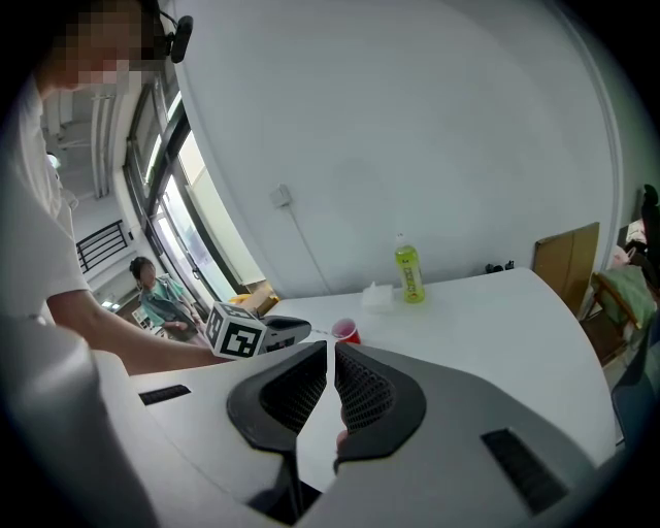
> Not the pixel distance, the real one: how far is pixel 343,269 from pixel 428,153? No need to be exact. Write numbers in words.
Fifty-eight centimetres.
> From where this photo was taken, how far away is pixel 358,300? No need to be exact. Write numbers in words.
Fifty-nine centimetres.
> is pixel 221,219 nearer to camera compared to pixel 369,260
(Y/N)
N.
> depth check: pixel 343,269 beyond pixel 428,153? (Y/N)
Y.
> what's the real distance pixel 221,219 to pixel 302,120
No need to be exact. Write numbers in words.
One hundred nineteen centimetres.
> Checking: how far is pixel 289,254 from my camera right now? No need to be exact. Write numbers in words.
Seventy-nine centimetres.
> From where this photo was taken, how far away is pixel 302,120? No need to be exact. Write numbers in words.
Forty-seven centimetres.
